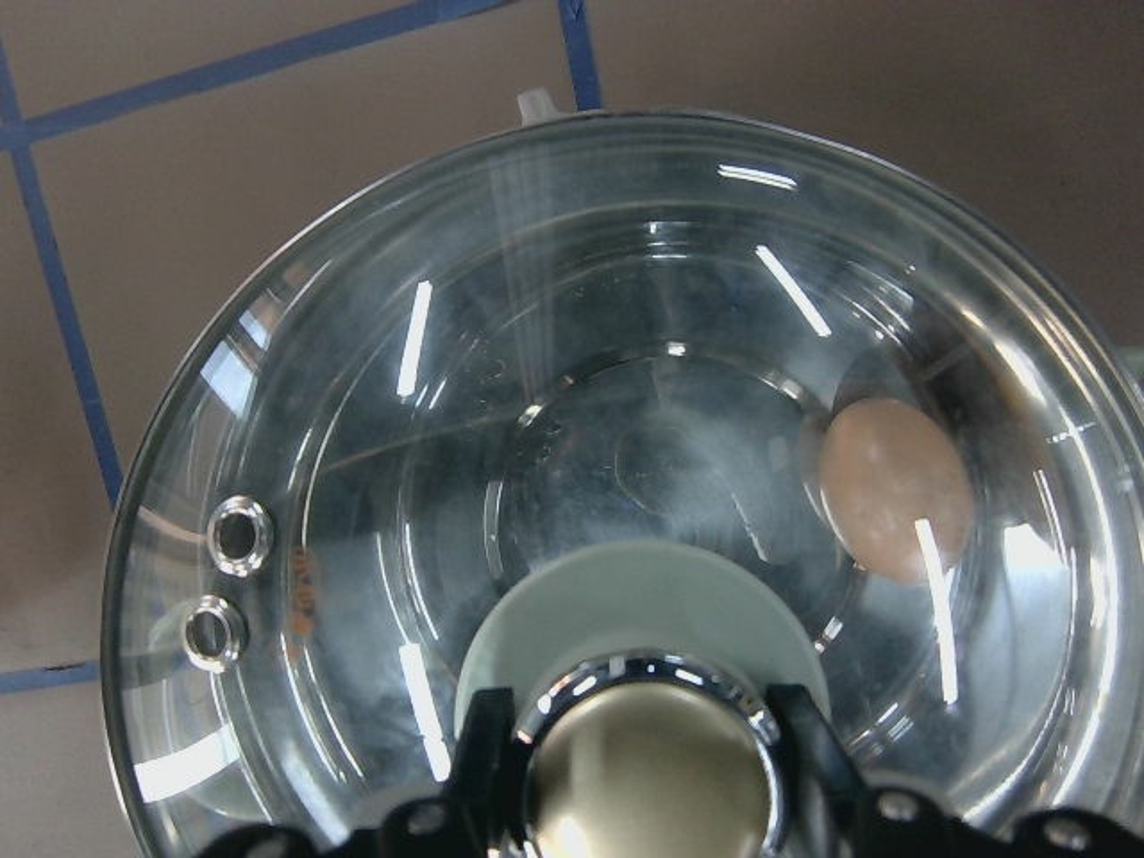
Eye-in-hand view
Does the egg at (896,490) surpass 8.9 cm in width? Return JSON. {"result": false}
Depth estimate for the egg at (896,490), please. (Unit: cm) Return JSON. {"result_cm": 23.3}
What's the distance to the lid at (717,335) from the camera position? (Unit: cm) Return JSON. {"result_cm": 24.3}
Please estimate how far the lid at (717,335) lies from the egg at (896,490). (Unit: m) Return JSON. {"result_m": 0.067}
